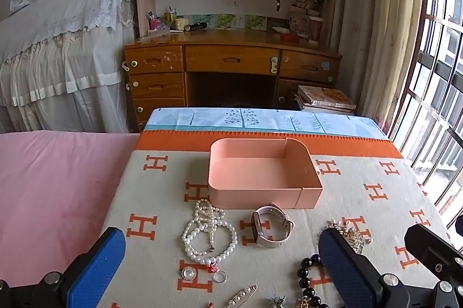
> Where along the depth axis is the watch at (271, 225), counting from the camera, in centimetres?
About 33.7 centimetres.
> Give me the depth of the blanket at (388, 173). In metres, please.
Maybe 0.420 metres.
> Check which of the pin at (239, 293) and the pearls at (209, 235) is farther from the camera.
The pearls, by depth.
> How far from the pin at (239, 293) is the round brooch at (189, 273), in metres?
It's about 0.071 metres.
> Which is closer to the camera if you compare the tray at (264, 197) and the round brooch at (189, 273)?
The round brooch, by the look of it.
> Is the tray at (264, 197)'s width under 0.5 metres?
yes
